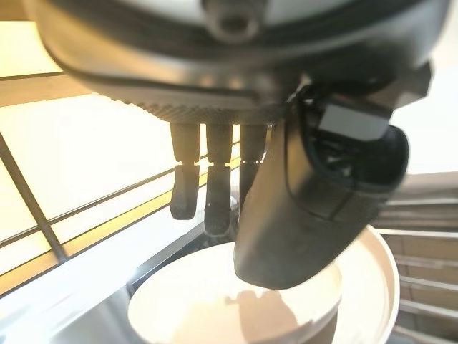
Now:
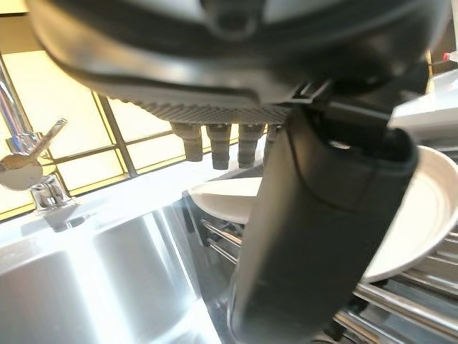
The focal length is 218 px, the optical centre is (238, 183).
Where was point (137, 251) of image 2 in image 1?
out of view
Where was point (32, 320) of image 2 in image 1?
out of view
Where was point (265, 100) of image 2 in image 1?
on the gripper
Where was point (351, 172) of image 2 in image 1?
on the gripper
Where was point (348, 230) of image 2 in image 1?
on the gripper
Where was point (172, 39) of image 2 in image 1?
on the gripper
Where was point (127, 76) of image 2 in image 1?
on the gripper
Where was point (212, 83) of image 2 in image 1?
on the gripper
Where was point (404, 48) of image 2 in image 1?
on the gripper
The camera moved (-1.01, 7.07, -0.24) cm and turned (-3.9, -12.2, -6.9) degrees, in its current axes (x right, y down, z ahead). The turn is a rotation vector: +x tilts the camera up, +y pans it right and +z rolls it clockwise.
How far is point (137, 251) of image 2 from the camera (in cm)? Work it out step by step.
Match in image 1: out of view, so can't triangulate
Depth by eye: about 31.8 cm
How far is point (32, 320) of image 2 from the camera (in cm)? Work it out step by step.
Match in image 1: out of view, so can't triangulate
Depth by eye: about 25.9 cm
